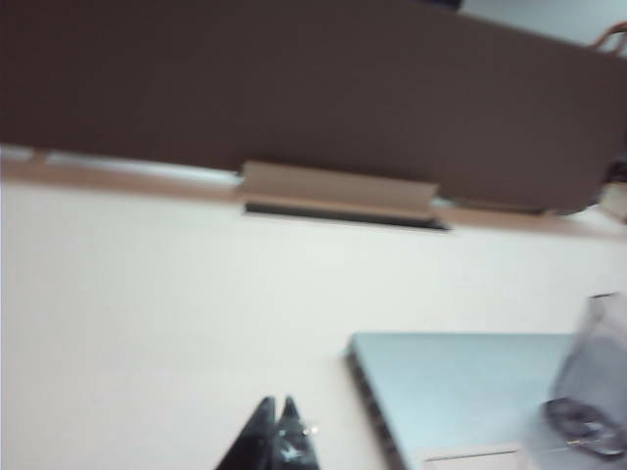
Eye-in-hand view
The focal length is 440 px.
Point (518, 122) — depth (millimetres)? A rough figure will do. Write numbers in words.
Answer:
eight hundred sixty millimetres
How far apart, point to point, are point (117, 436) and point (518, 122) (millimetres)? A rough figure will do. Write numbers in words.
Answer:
eight hundred thirty-nine millimetres
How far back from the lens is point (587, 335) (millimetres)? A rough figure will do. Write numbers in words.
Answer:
three hundred sixty-four millimetres
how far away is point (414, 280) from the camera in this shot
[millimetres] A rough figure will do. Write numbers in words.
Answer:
five hundred ninety-nine millimetres
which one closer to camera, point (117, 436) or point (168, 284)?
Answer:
point (117, 436)
